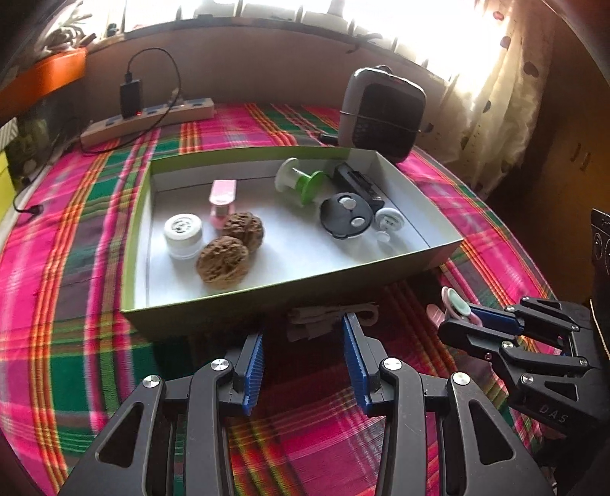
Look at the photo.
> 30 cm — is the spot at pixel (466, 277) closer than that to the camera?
Yes.
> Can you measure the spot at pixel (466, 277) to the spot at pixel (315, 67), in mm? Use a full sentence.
The actual distance between the spot at pixel (466, 277) and the spot at pixel (315, 67) is close to 551 mm.
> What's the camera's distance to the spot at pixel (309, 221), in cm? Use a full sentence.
Relative to the camera, the spot at pixel (309, 221) sits at a depth of 19.2 cm.
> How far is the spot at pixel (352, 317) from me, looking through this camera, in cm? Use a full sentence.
The spot at pixel (352, 317) has a depth from the camera of 11.0 cm.
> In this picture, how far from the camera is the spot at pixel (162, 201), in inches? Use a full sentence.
The estimated depth of the spot at pixel (162, 201) from the camera is 6.9 in.
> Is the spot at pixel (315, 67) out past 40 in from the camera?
No.
